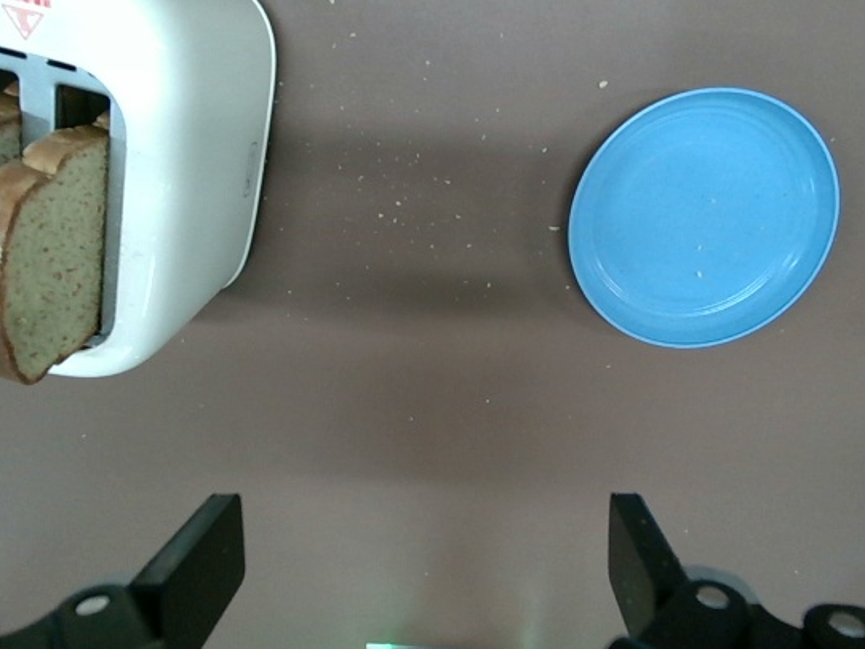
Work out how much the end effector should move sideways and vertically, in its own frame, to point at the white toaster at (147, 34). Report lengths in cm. left 13.4, up 15.9
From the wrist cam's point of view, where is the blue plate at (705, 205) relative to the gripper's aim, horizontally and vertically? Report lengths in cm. right 19.0, up 8.6
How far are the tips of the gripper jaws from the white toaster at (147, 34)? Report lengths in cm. 24.4
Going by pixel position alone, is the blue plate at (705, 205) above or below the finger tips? Above
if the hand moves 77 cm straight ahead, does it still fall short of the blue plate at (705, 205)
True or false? False
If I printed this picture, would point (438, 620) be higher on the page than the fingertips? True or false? False
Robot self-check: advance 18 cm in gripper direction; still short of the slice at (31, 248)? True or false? False
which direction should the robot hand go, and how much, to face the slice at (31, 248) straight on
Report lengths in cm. left 17.1, up 6.4
